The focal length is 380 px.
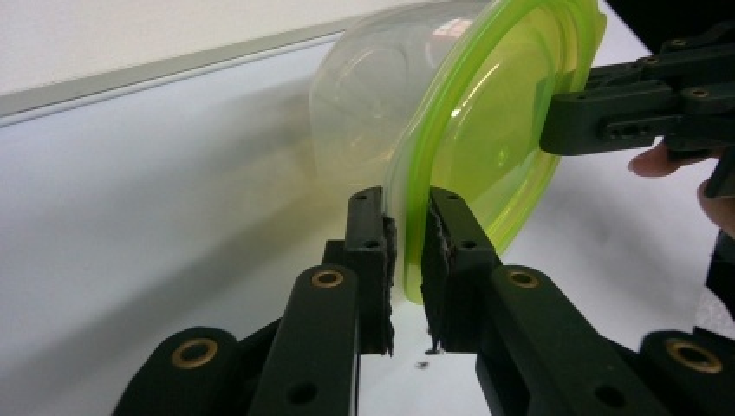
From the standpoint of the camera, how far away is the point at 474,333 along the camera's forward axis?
0.079 m

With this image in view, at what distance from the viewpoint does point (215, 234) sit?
0.445 ft

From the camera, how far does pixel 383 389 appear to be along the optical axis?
5.46 inches

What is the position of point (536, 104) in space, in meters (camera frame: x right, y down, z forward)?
(0.060, -0.037, 0.133)

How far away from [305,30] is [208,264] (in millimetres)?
122

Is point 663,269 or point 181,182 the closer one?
point 181,182

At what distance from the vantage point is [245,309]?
0.130 m

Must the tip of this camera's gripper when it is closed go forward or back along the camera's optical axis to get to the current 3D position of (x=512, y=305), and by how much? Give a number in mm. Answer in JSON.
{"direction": "back", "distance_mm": 51}

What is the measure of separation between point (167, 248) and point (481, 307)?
10.4cm

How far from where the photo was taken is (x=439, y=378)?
0.150 meters

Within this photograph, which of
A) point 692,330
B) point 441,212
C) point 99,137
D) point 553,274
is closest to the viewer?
point 441,212

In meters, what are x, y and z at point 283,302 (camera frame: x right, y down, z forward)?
(-0.031, 0.034, 0.136)

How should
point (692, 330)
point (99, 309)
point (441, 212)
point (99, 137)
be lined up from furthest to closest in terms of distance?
point (692, 330) → point (99, 137) → point (99, 309) → point (441, 212)

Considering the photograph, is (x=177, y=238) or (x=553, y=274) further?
(x=553, y=274)

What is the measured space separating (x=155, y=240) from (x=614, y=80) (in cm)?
17.8

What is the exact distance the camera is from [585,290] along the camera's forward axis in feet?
0.686

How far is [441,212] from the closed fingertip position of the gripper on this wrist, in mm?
25

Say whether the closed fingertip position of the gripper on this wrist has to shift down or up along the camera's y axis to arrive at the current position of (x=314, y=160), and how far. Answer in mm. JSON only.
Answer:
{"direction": "up", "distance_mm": 29}

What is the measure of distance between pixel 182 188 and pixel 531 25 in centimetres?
12.7

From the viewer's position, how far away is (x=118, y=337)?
4.37 inches

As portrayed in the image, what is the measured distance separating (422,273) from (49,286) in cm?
10.8

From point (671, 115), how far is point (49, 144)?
214 mm

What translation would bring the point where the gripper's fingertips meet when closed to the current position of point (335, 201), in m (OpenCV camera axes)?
(-0.024, -0.010, 0.050)

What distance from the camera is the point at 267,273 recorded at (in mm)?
138

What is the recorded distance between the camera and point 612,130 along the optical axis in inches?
5.39

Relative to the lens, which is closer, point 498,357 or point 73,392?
point 498,357

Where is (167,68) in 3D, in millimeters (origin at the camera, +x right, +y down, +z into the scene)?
(-78, -54, 145)
